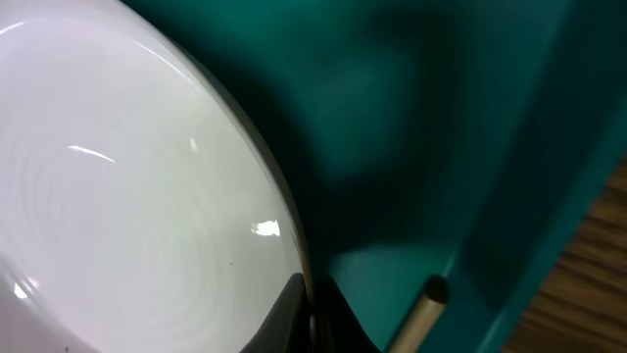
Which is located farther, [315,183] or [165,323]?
[165,323]

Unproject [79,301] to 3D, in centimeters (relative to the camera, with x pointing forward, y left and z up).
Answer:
(14.2, 10.4, -5.7)

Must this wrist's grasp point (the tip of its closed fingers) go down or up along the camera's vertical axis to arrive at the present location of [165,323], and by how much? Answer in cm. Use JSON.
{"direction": "down", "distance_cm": 2.6}

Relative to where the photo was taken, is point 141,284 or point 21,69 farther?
point 141,284

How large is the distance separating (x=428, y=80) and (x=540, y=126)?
29 millimetres

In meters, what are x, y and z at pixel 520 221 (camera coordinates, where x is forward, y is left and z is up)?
(0.080, -0.054, -0.012)

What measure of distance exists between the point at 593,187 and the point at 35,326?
214 mm

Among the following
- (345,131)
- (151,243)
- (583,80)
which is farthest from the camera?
(151,243)

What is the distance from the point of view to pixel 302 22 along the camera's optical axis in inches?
3.35

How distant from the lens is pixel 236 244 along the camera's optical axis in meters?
0.11

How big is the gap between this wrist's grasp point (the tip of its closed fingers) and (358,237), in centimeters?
2.3

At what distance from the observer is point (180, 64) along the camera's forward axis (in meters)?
0.09

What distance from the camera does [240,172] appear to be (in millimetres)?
99

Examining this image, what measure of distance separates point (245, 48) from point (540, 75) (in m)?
0.08

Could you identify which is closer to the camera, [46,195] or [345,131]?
[345,131]

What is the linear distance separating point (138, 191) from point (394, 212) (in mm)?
89

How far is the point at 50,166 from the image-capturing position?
11.9cm

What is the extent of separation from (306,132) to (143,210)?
68mm

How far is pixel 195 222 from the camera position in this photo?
4.37 inches

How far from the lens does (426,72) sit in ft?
0.27

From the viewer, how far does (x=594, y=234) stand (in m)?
0.09

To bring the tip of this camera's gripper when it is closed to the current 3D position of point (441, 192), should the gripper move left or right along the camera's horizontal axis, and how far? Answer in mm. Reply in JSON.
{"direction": "right", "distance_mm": 38}

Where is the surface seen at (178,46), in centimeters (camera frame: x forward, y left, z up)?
(9.5, 3.9, 3.9)

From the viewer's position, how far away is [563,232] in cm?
7.4

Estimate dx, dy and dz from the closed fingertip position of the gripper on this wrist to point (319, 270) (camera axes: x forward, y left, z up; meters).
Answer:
(0.018, -0.003, 0.001)

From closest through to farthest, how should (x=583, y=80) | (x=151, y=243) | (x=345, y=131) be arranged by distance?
(x=583, y=80)
(x=345, y=131)
(x=151, y=243)
